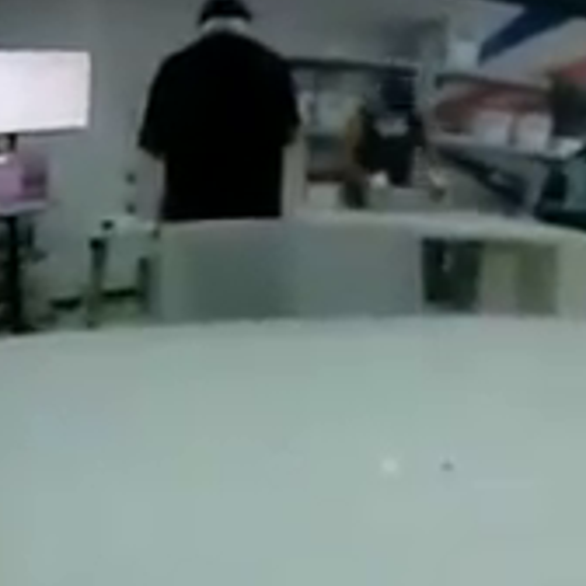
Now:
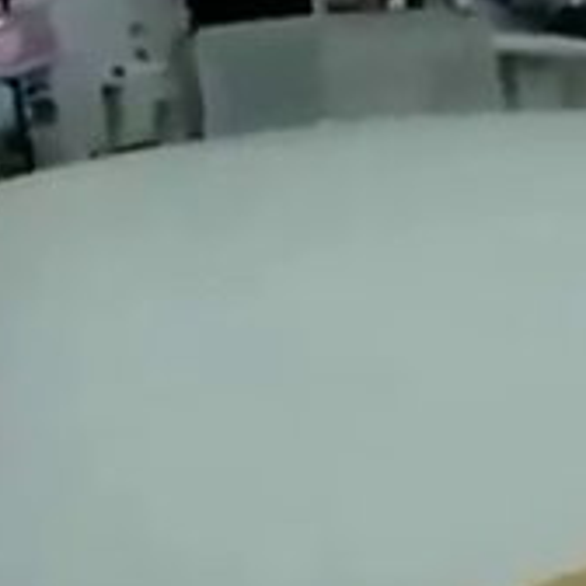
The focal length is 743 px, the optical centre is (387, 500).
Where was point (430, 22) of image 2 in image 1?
[371, 223]
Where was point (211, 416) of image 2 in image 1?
[106, 570]
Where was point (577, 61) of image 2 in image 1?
[536, 246]
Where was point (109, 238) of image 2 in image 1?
[64, 413]
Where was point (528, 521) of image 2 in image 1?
out of view
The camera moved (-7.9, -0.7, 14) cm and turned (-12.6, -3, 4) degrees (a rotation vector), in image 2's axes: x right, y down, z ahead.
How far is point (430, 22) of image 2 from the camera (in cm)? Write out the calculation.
In image 1: (371, 223)
Lens distortion: too large to triangulate
Depth by eye ≈ 89.3 cm
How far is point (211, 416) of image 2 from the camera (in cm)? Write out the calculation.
In image 1: (106, 570)
Lens distortion: too large to triangulate
Depth by eye ≈ 32.5 cm
